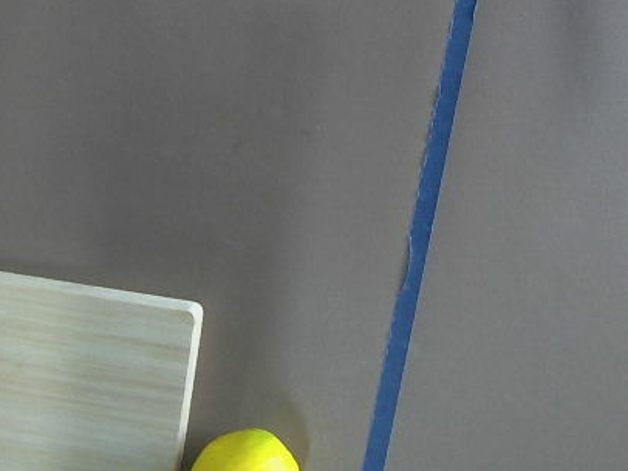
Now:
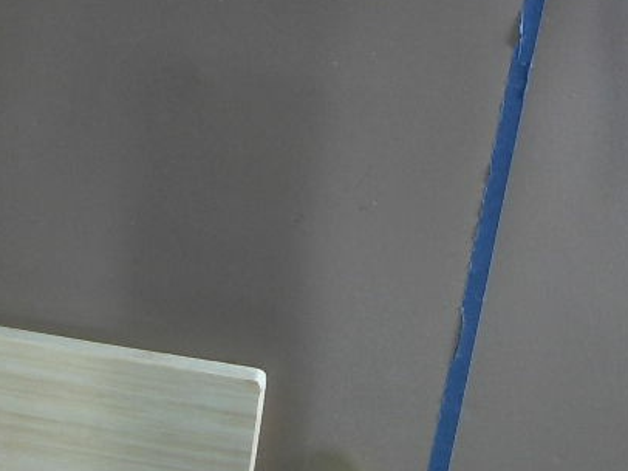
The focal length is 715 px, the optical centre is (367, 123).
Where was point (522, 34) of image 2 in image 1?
out of view
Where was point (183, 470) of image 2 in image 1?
[112, 408]
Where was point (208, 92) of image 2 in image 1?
[143, 10]
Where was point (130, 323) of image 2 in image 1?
[59, 254]
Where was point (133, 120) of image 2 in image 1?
[64, 39]
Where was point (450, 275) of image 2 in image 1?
[398, 202]
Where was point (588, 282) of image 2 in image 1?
[542, 210]
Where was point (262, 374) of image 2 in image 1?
[198, 306]
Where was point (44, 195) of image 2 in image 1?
out of view
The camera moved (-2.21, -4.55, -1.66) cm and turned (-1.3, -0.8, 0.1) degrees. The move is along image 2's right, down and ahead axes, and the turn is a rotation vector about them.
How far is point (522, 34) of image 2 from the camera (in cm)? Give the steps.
In image 1: out of view, so can't triangulate
Depth by eye ≈ 35.1 cm
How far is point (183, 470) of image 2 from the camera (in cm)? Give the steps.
In image 1: (112, 408)
Lens distortion: small
With the camera's turn undone = (112, 408) rotated by (1.3, 0.8, -0.1) degrees = (126, 388)
Shift in y = 388 − 470 = -82 px
Pixels from centre = 388 − 123 = 265 px
Depth = (focal length × move down − pixels from centre × move ahead) ÷ shift = (715 × (-4.55) − 265 × (-1.66)) ÷ (-82) = (-3253.25 − (-439.9)) ÷ (-82) = -2813.35 ÷ (-82) = 34.3 cm
